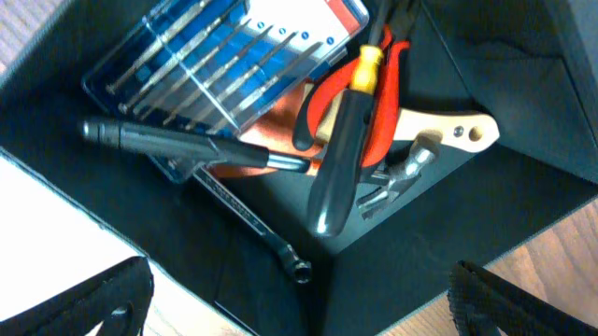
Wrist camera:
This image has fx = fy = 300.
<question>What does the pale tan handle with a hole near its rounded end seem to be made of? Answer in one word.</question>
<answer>Wood</answer>
<question>Depth of the spot at (97,105) from the viewer (mm)? A rough figure will do.</question>
<answer>141 mm.</answer>
<question>For the black-handled screwdriver near (341,160) and the container near (421,244), whose distance to the camera is larger?</question>
<answer>The container.</answer>
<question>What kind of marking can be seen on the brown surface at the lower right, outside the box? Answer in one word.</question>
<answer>Grain</answer>
<question>Looking at this photo, what's the depth of the blue screwdriver case near (215,64) (mm)? A rough figure will do.</question>
<answer>150 mm.</answer>
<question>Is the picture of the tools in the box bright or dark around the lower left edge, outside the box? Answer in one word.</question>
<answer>Bright</answer>
<question>Need depth of the spot near (439,135) from the camera. I need it in mm. A rough figure will do.</question>
<answer>180 mm.</answer>
